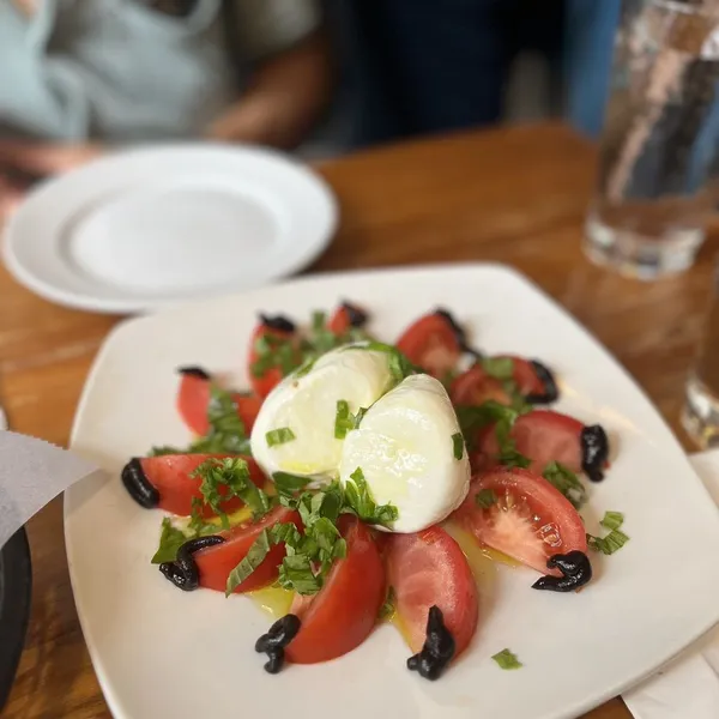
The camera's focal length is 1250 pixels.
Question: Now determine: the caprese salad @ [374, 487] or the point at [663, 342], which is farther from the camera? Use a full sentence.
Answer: From the camera's viewpoint, the farther of the caprese salad @ [374, 487] and the point at [663, 342] is the point at [663, 342].

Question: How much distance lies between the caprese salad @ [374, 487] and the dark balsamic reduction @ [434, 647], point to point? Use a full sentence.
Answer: Taking depth into account, the caprese salad @ [374, 487] and the dark balsamic reduction @ [434, 647] are 6.9 centimeters apart.

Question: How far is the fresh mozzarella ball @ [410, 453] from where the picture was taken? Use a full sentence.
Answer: In camera coordinates, the fresh mozzarella ball @ [410, 453] has a depth of 49.0 centimeters.

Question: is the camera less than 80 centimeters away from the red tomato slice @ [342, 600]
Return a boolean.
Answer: True

